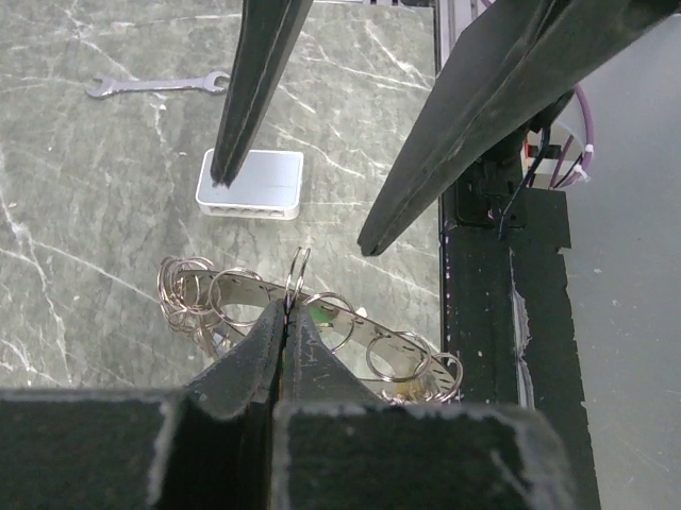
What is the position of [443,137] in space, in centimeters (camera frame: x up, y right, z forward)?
(2.7, 2.3, 10.7)

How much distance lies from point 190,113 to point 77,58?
0.18 m

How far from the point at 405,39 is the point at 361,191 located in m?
0.24

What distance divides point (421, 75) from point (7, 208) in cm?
49.1

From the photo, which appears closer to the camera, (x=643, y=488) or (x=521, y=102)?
(x=521, y=102)

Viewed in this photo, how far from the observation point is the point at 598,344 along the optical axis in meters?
0.43

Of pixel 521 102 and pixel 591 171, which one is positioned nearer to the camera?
pixel 521 102

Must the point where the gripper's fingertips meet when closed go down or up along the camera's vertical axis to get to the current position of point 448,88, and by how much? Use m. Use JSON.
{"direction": "up", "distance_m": 0.061}

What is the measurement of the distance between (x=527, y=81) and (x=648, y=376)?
42.0 centimetres

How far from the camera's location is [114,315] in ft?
1.37

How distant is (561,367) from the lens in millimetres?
414

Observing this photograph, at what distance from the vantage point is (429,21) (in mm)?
601

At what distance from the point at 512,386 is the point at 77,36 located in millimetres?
653

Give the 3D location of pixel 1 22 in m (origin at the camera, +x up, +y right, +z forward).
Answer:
(0.309, -0.451, 0.576)

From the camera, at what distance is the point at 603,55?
0.09 meters

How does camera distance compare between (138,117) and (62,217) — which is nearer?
(62,217)

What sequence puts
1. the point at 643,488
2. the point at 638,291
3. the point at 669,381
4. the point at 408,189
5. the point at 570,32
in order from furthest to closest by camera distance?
the point at 638,291 > the point at 669,381 > the point at 643,488 > the point at 408,189 > the point at 570,32

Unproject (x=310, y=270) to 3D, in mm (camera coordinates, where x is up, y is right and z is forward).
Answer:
(-15, -30, 447)

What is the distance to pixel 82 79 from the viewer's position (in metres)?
0.54

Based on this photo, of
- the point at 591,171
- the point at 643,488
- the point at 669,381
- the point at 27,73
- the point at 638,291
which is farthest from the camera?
the point at 27,73

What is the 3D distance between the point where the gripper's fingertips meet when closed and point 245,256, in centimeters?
31.2

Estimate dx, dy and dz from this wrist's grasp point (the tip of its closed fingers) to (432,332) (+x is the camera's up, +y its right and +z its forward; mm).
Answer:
(-52, 100, 278)

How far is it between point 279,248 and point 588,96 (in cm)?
40.3

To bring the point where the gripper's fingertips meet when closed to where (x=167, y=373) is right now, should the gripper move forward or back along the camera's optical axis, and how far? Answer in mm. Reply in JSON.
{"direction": "forward", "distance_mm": 250}

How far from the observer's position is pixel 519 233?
0.47 metres

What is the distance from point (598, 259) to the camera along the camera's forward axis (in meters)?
0.46

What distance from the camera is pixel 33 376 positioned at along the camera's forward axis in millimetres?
392
